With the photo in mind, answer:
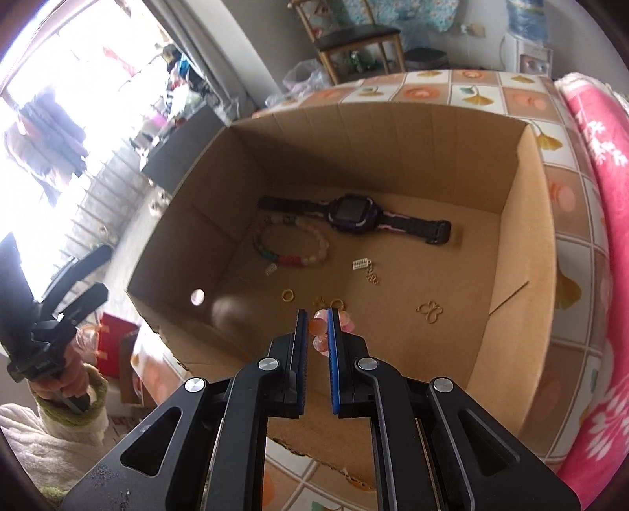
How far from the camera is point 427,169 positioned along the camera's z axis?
0.191m

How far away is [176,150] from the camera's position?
43.43 inches

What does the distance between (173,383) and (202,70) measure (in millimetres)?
1724

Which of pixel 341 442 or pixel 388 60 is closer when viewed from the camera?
pixel 341 442

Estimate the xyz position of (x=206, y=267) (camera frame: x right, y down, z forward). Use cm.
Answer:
(-13.6, 1.0, 26.5)

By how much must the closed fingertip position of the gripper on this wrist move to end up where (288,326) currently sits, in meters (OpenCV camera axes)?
(-0.033, 0.029, 0.097)

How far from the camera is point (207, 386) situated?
0.066 m

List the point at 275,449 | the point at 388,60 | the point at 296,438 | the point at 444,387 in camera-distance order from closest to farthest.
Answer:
the point at 444,387, the point at 296,438, the point at 275,449, the point at 388,60

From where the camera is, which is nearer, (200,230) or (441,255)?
(441,255)

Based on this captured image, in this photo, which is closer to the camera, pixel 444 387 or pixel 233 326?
pixel 444 387

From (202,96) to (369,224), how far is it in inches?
68.32

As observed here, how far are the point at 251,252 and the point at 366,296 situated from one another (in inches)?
5.93

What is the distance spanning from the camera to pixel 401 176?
215 mm

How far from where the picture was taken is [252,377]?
0.230 feet

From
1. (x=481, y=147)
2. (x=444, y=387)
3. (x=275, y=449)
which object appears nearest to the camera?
(x=444, y=387)

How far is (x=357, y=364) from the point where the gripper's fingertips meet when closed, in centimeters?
5.2

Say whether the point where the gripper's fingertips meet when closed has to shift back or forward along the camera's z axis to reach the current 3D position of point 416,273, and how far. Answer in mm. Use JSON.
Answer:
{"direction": "forward", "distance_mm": 72}

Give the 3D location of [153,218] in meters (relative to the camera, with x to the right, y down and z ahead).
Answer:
(-1.356, -0.326, 1.588)

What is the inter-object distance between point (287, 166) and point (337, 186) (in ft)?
0.217

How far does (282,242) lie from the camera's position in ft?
0.891

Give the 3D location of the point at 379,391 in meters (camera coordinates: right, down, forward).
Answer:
(0.018, 0.040, 0.065)

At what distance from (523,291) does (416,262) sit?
0.374 ft

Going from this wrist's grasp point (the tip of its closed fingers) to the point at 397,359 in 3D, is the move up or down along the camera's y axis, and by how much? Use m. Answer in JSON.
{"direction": "down", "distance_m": 0.045}

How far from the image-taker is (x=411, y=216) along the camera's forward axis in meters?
0.226

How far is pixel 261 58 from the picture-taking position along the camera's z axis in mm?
1069

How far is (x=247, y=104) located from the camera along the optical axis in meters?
1.431

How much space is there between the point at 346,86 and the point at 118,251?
2437 mm
